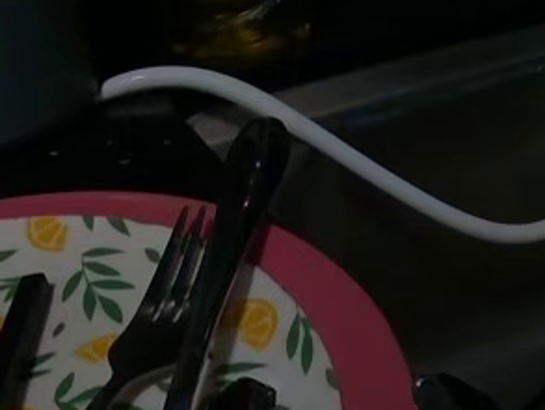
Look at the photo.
From the viewpoint, the surface at (348,237) is farther than the surface at (160,123) by approximately 7.1 centimetres.
Comparing how far the surface at (188,133) and the surface at (473,317) are from the camera, the farther is the surface at (473,317).
Between the surface at (320,191) and the surface at (54,73), the one more in the foreground is the surface at (54,73).
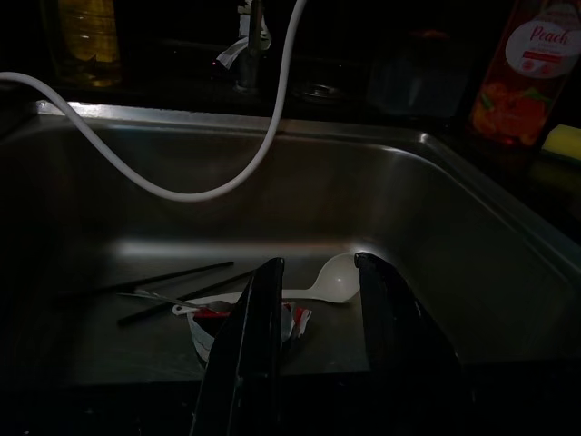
From the viewpoint, the surface at (289,121) is farther than the surface at (56,126) by approximately 7.6 centimetres.
Comparing how far the surface at (56,182) and the surface at (281,182) are from the camera, the farther is the surface at (281,182).
Between the surface at (341,229) and the surface at (535,16), the one more in the foreground is the surface at (535,16).
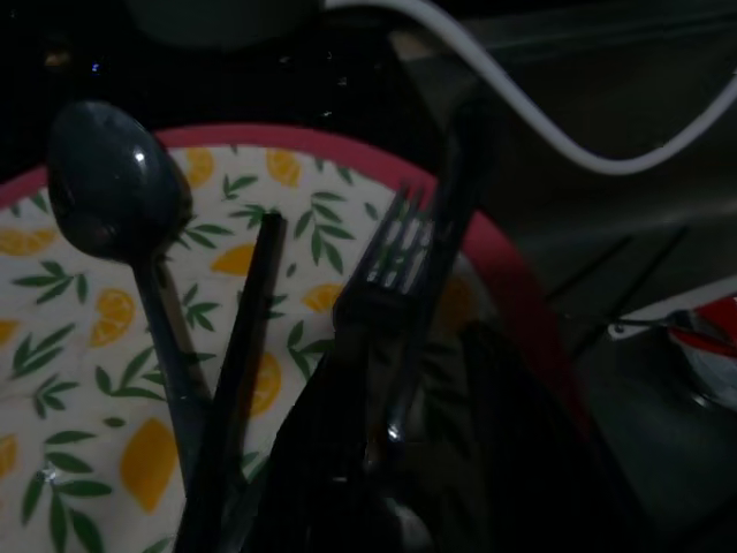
Comparing how far the surface at (583,232) and the surface at (542,65) are from the camera, the farther is the surface at (583,232).
Between the surface at (388,430) and the surface at (378,242), the one more in the foreground is the surface at (388,430).
